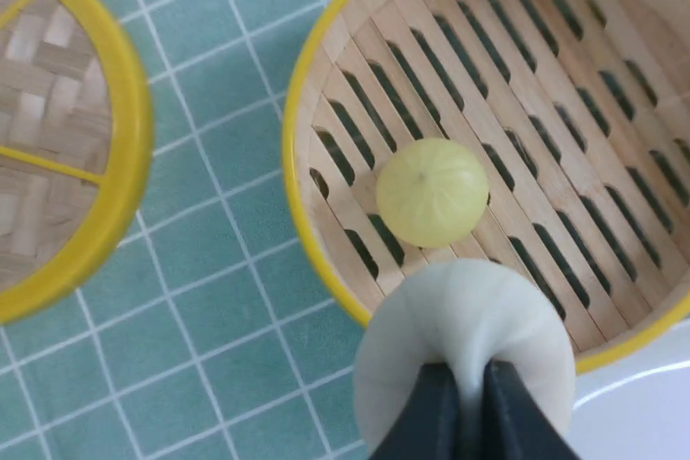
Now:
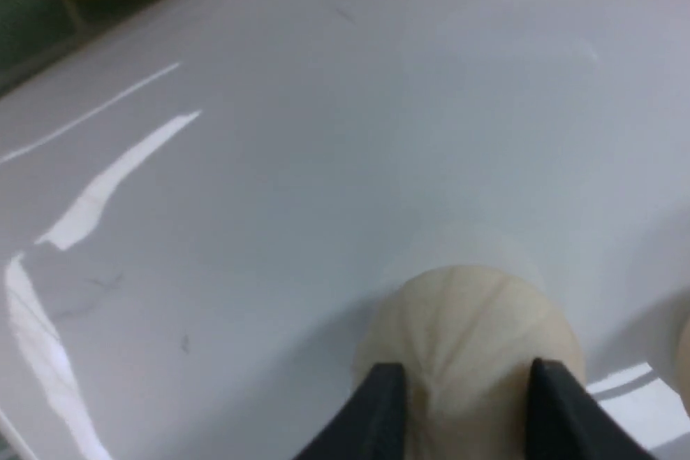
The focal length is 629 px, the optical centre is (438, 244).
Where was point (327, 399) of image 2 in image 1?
out of view
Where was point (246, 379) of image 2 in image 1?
out of view
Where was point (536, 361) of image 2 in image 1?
on the gripper
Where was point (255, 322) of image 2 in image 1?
out of view
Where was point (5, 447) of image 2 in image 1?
out of view
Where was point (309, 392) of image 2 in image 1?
out of view
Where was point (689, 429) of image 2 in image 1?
out of view
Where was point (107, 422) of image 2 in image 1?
out of view
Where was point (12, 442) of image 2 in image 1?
out of view
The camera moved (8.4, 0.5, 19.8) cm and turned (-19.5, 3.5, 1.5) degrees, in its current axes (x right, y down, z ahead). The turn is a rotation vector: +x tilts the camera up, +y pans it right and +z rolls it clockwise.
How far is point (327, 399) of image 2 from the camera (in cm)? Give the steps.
Match in image 1: out of view, so can't triangulate
Depth by eye ~ 15.9 cm
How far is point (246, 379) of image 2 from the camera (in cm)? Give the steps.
Match in image 1: out of view, so can't triangulate
Depth by eye ~ 15.8 cm
